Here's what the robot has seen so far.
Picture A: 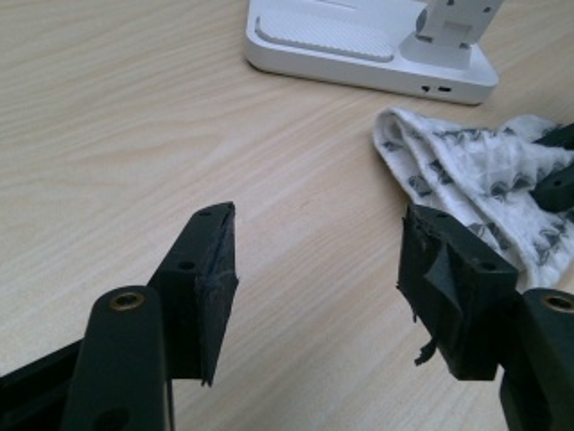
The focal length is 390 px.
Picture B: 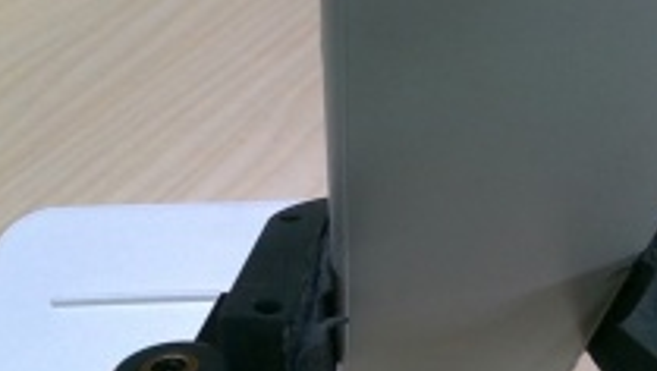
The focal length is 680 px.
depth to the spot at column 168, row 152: 27.0 cm
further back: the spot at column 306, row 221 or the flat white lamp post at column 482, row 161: the spot at column 306, row 221
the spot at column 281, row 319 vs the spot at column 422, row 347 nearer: the spot at column 281, row 319
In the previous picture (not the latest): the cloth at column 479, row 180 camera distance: 17.8 cm
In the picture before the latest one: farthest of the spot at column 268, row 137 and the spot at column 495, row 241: the spot at column 268, row 137
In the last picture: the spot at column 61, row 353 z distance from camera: 21.1 cm
